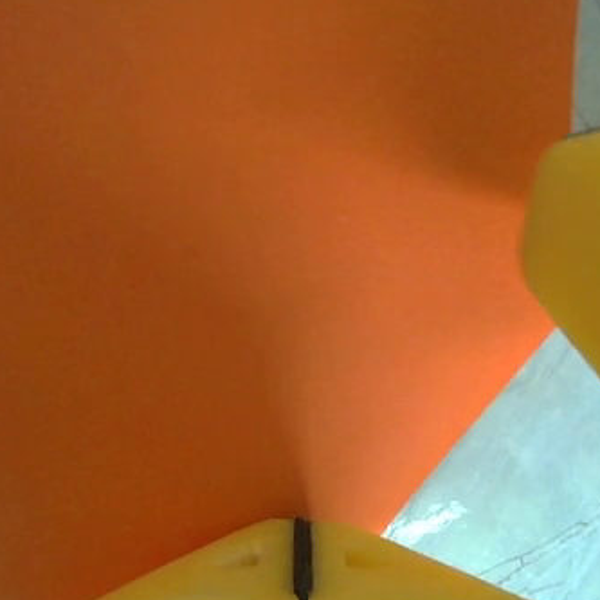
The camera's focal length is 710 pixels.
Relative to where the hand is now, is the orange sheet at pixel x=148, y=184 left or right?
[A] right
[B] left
B
